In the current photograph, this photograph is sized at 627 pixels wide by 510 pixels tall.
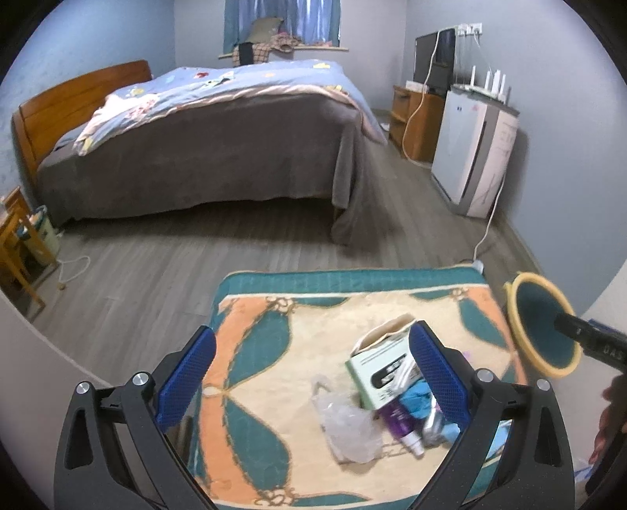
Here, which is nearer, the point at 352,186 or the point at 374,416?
the point at 374,416

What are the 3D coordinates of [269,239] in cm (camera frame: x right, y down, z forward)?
(-16.1, -7.2, 85.7)

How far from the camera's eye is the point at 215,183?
2.530ft

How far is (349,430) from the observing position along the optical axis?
248 mm

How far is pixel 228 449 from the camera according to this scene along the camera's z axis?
22.0 centimetres

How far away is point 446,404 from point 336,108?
0.726 m

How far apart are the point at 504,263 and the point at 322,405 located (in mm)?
968

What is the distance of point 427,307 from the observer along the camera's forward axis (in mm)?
380

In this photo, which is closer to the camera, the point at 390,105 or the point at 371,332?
the point at 371,332

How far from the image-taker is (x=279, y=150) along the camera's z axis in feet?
2.243

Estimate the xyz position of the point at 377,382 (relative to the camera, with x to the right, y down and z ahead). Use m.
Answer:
(0.073, 0.142, 0.246)

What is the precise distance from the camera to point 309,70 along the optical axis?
0.657 metres

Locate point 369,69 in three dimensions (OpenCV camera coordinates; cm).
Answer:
(69.5, -238.4, 227.7)

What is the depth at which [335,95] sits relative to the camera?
1.951ft

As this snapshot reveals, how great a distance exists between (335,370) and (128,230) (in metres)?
1.124

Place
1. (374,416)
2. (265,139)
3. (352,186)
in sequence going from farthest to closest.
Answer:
(352,186)
(265,139)
(374,416)

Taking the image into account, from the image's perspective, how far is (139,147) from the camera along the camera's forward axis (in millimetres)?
672

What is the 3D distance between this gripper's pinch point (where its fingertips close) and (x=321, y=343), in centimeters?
23.2

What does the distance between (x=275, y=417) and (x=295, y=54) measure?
10.961ft

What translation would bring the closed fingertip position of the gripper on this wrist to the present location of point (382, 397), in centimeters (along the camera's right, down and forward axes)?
(7.9, 12.4, 10.5)

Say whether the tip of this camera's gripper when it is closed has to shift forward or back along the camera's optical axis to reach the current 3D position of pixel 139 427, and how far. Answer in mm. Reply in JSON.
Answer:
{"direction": "back", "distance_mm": 89}

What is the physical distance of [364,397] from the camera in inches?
9.51

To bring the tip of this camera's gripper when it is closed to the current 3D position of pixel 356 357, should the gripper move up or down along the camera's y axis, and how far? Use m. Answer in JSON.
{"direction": "down", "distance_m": 0.078}

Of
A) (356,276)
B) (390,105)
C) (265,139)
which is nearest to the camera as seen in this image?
(356,276)

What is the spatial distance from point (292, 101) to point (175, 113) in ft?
1.355

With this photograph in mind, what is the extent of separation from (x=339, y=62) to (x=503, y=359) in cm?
326.0

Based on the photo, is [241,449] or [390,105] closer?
[241,449]
